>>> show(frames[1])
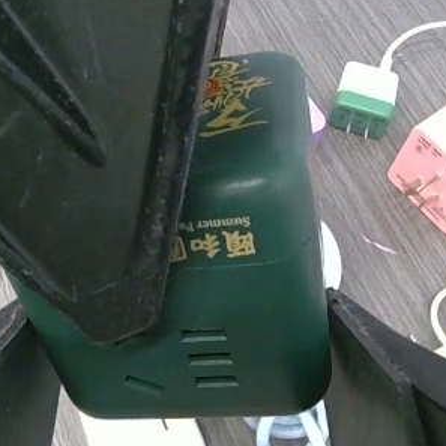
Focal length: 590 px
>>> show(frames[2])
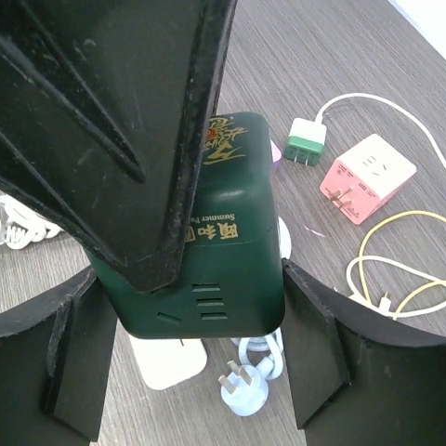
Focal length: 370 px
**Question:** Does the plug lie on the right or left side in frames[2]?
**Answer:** Right.

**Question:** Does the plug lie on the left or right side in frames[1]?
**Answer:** Right.

